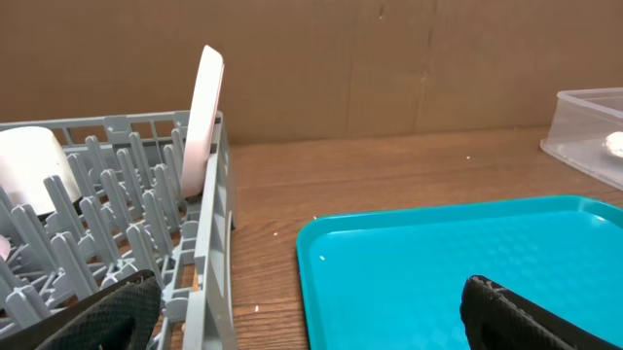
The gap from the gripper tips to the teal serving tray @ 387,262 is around 10.3 in.
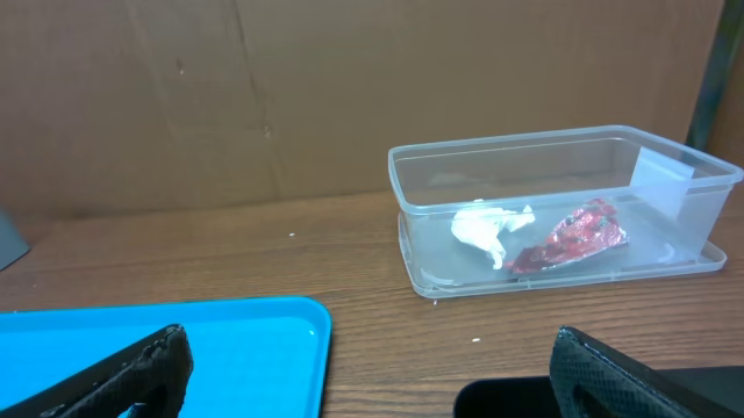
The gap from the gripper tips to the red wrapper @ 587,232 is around 13.8 in.
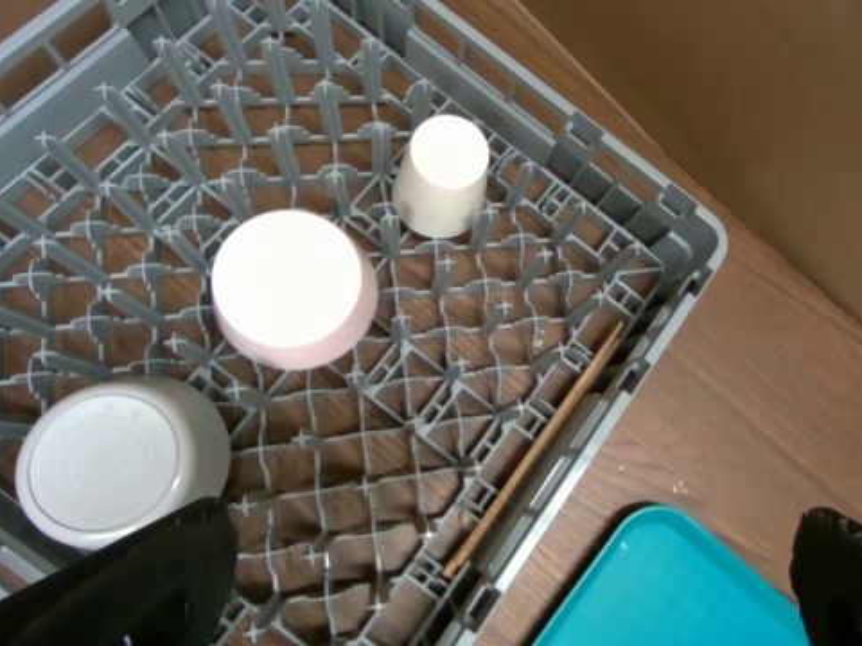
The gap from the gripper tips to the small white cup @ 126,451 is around 13.9 in.
